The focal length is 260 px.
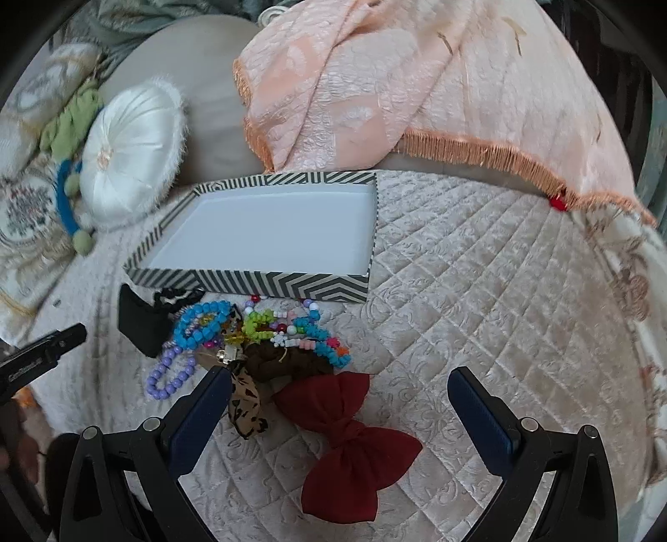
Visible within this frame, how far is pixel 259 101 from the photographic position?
1.182 feet

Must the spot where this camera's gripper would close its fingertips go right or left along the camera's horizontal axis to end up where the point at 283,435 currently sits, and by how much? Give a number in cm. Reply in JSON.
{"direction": "left", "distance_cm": 4.0}

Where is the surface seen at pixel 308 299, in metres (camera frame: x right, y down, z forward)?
(-0.026, 0.003, 0.249)

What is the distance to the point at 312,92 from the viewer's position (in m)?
0.357

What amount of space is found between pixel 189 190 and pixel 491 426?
662mm

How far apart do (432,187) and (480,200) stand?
3.41 inches

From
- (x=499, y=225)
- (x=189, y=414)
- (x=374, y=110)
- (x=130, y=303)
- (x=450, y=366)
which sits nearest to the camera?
(x=189, y=414)

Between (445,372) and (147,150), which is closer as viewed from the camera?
(445,372)

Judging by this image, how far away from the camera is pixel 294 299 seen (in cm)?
26.0

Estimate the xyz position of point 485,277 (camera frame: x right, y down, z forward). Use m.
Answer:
(0.171, -0.022, 0.258)

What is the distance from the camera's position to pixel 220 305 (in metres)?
0.241

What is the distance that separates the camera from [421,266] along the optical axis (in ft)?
0.908

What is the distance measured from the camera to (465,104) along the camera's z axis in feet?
1.005

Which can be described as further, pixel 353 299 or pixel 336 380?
pixel 353 299

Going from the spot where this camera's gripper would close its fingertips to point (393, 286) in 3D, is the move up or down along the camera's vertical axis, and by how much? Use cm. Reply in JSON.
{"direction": "up", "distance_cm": 4.6}

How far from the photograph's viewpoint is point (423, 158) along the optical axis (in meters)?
0.409

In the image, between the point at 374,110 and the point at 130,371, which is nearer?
the point at 130,371

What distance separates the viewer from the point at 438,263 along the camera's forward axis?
0.277 m

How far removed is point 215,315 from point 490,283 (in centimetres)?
29.3

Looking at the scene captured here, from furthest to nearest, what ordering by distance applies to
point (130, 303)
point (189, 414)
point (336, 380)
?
point (130, 303), point (336, 380), point (189, 414)

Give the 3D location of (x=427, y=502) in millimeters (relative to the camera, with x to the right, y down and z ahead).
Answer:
(63, 143, 127)

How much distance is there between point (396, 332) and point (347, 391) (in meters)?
0.080

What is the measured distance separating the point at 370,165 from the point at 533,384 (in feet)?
1.418

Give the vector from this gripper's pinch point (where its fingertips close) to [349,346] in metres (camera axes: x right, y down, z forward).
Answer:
(0.010, 0.007, 0.090)

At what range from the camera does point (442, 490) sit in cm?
13.1

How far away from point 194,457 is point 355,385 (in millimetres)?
124

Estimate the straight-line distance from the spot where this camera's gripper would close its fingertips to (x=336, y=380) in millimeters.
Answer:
52
